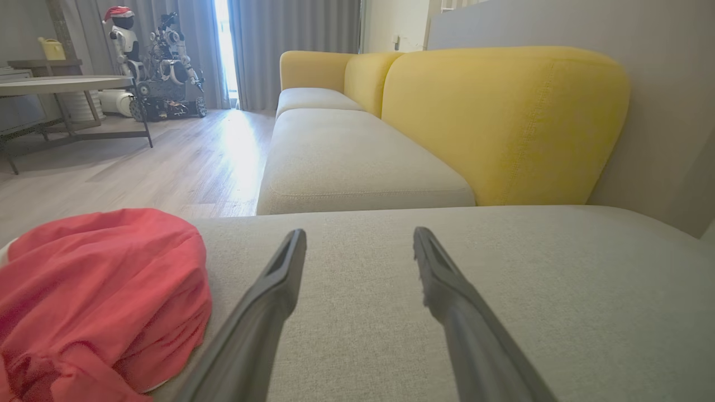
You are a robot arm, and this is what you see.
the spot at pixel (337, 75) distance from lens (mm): 2597
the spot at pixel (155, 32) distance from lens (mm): 2619
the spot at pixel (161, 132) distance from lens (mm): 2258
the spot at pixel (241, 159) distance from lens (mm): 1780
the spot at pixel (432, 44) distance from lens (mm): 1636
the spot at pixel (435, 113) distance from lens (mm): 981
